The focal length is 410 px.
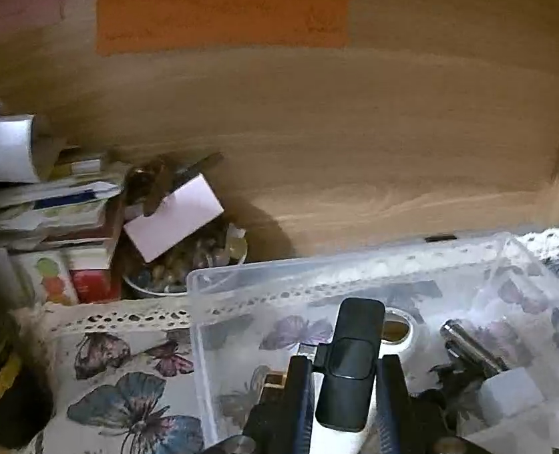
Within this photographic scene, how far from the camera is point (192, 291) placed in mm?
243

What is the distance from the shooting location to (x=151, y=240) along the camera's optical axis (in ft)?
0.970

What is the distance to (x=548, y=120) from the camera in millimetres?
412

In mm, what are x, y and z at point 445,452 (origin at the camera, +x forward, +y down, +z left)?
(67, 44, -31)

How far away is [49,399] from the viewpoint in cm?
24.2

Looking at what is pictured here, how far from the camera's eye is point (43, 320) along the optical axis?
249mm

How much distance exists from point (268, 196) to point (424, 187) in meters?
0.171

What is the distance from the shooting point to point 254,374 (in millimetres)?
273

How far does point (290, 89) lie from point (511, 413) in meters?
0.300

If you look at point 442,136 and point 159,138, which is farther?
point 442,136

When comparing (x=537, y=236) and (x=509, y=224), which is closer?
(x=537, y=236)

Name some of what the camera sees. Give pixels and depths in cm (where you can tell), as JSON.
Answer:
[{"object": "clear plastic box", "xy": [227, 295]}, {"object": "pale block", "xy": [511, 395], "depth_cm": 20.7}]

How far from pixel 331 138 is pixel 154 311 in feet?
0.710

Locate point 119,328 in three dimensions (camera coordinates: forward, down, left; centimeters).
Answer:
(27.6, 6.9, 11.8)

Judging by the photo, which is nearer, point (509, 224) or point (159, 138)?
point (159, 138)

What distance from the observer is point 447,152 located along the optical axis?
40.9 centimetres

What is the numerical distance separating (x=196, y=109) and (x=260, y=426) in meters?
0.293

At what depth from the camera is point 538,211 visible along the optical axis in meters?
0.482
